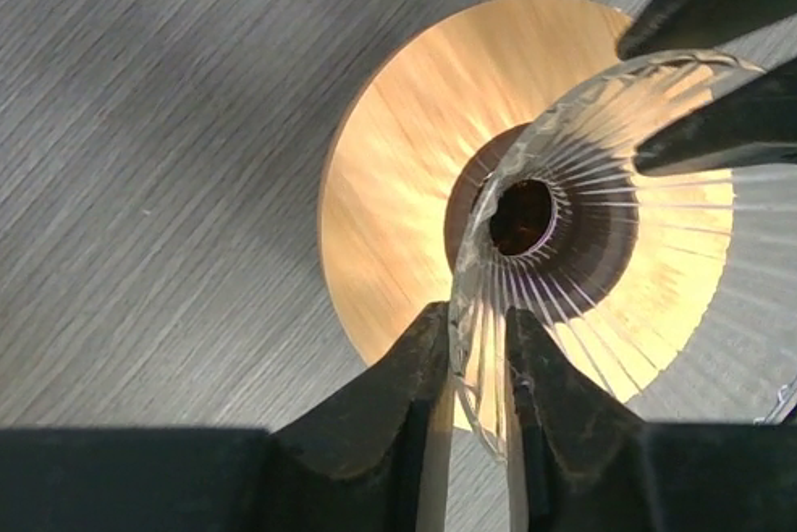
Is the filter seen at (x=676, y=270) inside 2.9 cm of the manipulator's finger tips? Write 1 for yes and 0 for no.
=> 0
